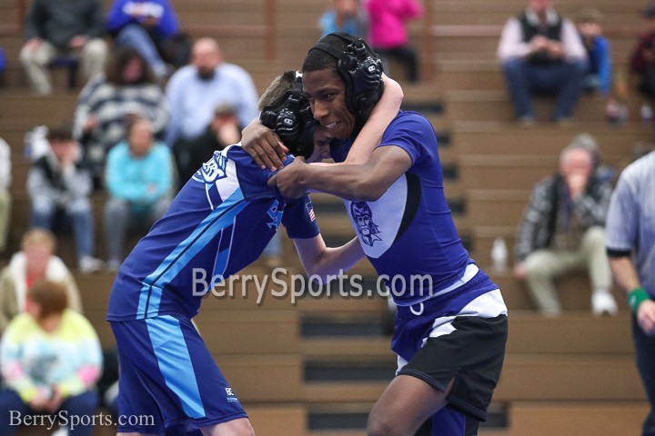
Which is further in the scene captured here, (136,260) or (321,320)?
(321,320)

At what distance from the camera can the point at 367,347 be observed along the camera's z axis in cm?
1548

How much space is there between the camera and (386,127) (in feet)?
25.7

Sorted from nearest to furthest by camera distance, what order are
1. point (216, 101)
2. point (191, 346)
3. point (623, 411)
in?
1. point (191, 346)
2. point (623, 411)
3. point (216, 101)

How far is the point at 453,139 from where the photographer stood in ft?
61.7

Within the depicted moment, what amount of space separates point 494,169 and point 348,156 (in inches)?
411

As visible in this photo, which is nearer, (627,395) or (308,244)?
(308,244)

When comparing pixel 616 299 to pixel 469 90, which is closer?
pixel 616 299

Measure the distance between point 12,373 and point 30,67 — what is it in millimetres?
6992

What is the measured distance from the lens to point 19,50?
856 inches

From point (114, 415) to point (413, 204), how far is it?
625 cm

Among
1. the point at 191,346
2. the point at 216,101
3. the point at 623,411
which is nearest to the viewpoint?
the point at 191,346

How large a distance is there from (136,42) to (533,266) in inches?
200

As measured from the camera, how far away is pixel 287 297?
51.6 feet

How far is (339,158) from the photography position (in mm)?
8305

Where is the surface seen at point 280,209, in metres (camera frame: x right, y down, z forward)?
(-0.18, -0.03, 8.20)

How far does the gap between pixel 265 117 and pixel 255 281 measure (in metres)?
7.54

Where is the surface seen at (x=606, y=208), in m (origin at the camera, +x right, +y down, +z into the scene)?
(2.08, -0.07, 15.75)

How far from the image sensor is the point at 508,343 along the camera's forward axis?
1542 centimetres

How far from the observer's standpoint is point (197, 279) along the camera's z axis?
26.2 ft

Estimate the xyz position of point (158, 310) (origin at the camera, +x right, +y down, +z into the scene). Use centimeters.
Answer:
(-63, 34, 787)

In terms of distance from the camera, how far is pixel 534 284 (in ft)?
51.5

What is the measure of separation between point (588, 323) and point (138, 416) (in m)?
7.85
